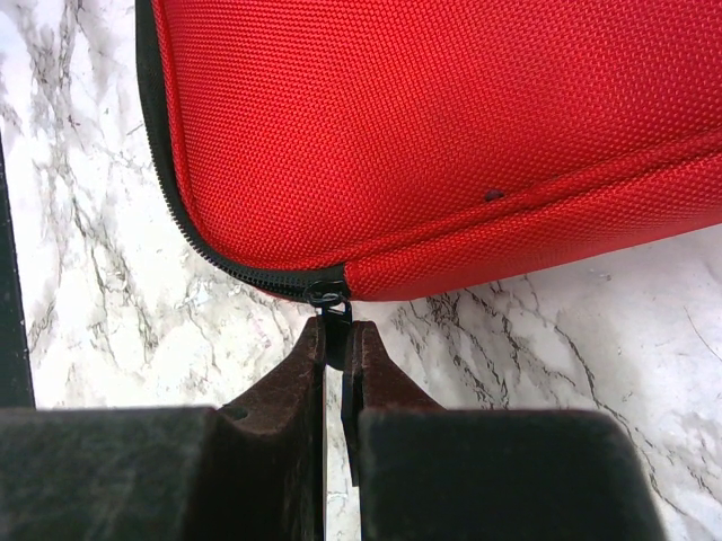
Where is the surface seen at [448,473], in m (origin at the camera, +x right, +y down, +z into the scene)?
(0.006, 0.014, 0.031)

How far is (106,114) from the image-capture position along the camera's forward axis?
297 millimetres

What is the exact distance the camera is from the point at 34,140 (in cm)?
32.2

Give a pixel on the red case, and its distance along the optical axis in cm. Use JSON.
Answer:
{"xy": [429, 124], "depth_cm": 12.0}

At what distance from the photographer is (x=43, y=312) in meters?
0.308

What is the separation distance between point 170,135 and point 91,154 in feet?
0.641

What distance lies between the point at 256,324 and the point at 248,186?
0.123 meters

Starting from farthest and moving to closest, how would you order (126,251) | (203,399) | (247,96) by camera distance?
(126,251) > (203,399) > (247,96)

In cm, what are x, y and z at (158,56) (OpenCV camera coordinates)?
(-7.2, -7.6, 15.5)

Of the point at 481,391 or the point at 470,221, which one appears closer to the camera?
the point at 470,221

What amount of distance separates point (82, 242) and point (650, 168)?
322 mm

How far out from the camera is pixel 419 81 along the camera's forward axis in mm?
120

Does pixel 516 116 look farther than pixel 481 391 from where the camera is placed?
No

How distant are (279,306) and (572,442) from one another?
218 mm

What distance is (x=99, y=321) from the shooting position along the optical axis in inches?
11.35

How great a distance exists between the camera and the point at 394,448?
0.032 meters

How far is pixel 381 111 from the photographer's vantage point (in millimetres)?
124

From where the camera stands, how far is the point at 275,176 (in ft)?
0.445
